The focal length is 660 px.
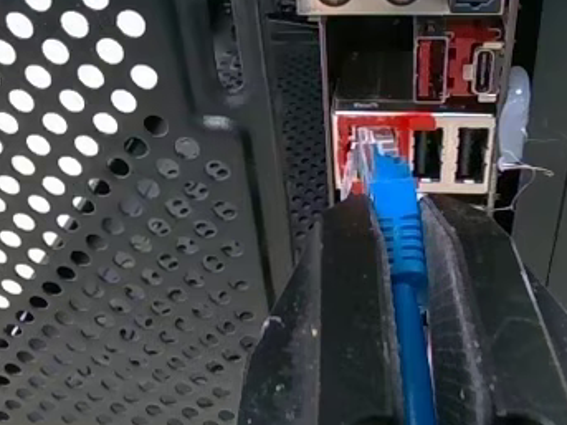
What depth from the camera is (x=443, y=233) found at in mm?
80

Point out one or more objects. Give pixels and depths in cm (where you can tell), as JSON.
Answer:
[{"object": "blue ethernet cable", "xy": [405, 341]}, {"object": "port", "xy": [352, 136], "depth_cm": 13.0}]

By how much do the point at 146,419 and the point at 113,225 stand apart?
7.3 cm

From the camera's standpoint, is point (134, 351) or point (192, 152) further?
point (134, 351)

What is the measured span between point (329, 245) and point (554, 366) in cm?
2.8

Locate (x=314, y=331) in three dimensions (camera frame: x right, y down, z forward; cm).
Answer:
(0.3, 1.2, 6.6)

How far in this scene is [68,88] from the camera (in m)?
0.127

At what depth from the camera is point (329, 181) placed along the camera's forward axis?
142 mm

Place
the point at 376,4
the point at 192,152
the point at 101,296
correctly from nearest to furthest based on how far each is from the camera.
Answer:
the point at 376,4, the point at 192,152, the point at 101,296

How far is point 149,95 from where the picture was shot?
12.6cm

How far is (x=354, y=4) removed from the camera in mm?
109

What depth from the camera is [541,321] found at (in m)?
0.067

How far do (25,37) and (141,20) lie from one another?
0.074 ft

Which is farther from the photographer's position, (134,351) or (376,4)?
(134,351)

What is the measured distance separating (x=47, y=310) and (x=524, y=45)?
13.1cm

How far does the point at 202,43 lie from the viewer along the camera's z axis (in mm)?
119

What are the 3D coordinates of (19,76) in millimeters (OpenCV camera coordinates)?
(-50, -26, 126)

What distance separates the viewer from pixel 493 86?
12.0 centimetres
